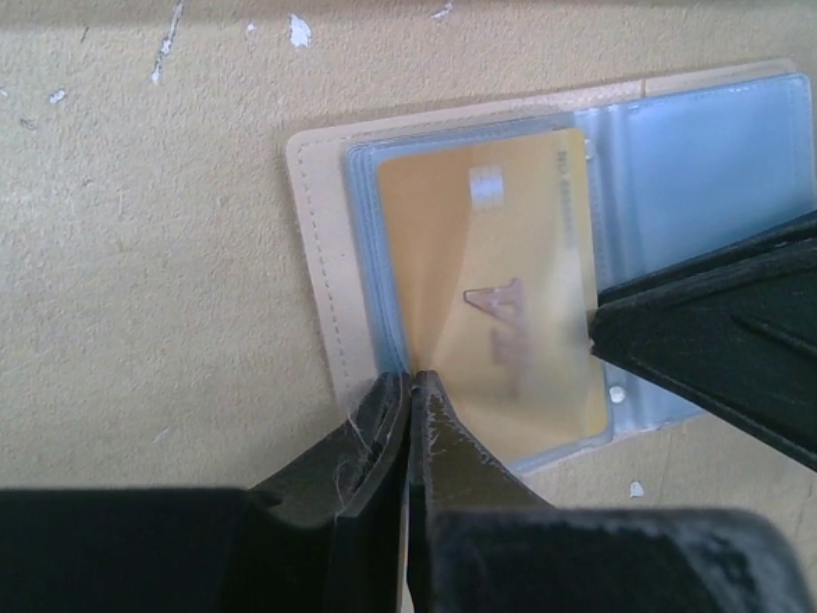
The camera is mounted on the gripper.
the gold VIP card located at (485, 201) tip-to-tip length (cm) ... 8.6
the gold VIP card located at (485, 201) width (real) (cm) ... 5.4
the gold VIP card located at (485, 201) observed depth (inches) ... 6.0
